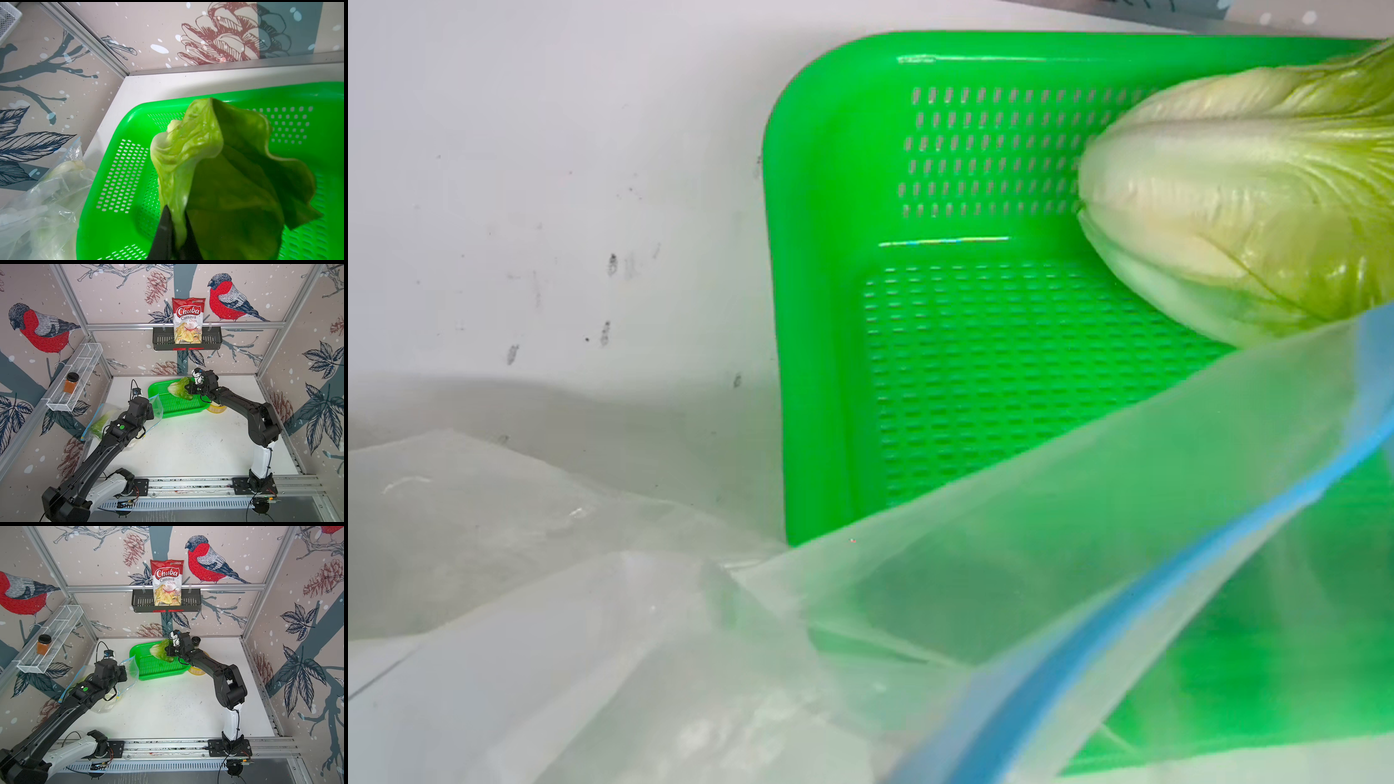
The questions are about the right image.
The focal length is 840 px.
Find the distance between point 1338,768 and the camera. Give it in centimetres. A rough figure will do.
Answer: Approximately 35 centimetres.
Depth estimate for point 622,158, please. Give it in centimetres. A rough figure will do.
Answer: Approximately 42 centimetres.
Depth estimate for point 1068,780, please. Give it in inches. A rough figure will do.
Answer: Approximately 13 inches.
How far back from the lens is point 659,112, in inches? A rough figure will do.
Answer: Approximately 17 inches.
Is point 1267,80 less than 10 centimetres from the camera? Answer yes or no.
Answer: No.
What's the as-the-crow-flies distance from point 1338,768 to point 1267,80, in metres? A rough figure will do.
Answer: Approximately 0.26 metres.
